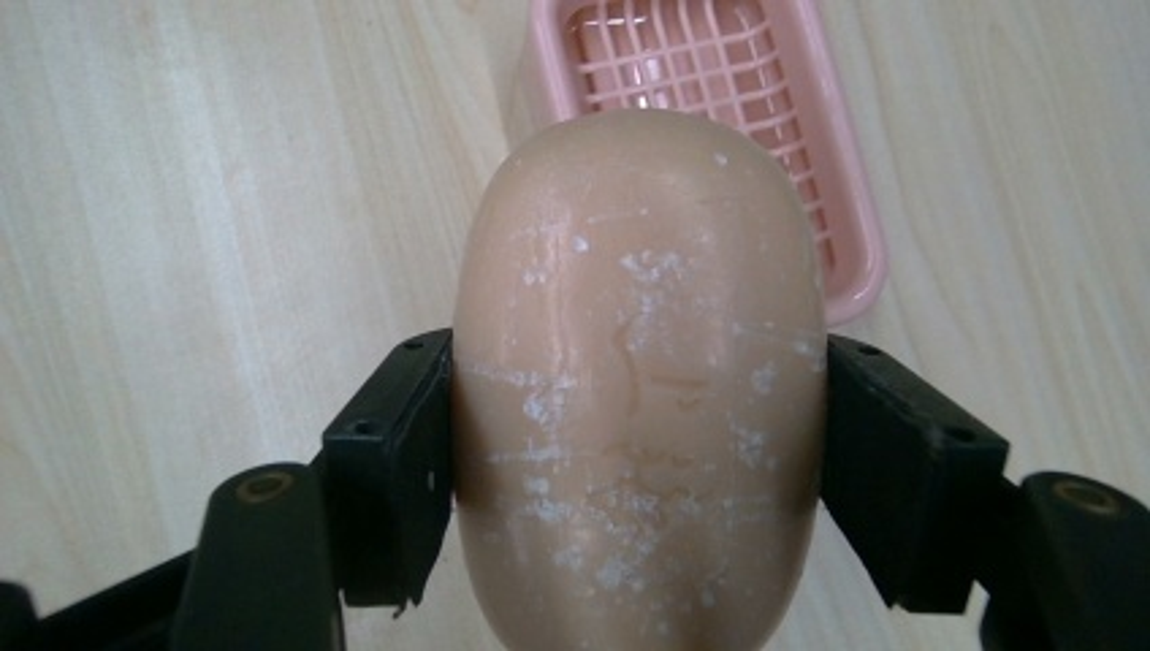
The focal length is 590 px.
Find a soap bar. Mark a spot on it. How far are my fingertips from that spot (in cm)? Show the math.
Where the fingertips would meet: at (620, 359), depth: about 11.2 cm
Soap bar: at (641, 351), depth: about 7.3 cm
Ahead = object depth - fingertip depth = 7.3 - 11.2 = -3.9 cm
Right of the fingertips: about -0.1 cm
Down from the fingertips: about -0.3 cm
Total distance = sqrt(ahead^2 + right^2 + down^2) = sqrt((-3.9)^2 + (-0.1)^2 + (-0.3)^2) = 3.9 cm
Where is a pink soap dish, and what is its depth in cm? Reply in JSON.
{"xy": [725, 61], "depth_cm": 18.1}
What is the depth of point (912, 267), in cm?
20.5
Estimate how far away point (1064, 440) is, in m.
0.21
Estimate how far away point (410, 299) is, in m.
0.19
